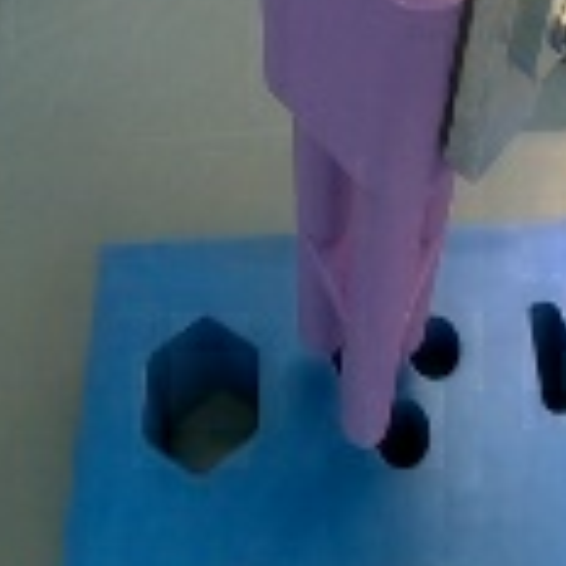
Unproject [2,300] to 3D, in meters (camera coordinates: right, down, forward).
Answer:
(-0.123, 0.005, 0.343)

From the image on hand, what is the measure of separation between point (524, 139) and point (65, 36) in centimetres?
23.9

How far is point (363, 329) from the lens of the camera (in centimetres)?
19.7

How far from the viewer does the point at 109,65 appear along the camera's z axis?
0.390 m

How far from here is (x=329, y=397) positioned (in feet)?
0.865

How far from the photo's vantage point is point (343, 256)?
0.684ft

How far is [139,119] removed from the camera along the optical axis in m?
0.375

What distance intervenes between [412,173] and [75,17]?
298 mm

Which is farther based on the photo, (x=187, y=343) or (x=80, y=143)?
(x=80, y=143)

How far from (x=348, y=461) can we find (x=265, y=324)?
4.7 centimetres

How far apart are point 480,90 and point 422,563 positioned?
0.141 metres

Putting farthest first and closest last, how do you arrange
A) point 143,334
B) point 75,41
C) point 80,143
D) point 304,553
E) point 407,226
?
1. point 75,41
2. point 80,143
3. point 143,334
4. point 304,553
5. point 407,226

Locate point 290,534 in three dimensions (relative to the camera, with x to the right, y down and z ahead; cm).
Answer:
(0.3, 5.8, 24.8)

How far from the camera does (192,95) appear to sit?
0.379 m

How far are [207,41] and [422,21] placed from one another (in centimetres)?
27.8

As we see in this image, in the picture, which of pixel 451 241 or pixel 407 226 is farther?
pixel 451 241

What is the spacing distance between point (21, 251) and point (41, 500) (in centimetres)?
8.9

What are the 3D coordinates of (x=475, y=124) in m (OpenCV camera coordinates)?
(0.036, -0.022, 0.139)

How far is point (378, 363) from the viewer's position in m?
0.205

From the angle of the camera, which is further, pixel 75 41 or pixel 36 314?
pixel 75 41

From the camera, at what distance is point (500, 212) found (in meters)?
0.343

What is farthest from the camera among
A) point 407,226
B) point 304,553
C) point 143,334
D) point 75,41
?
point 75,41

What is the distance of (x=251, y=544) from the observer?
0.248 m
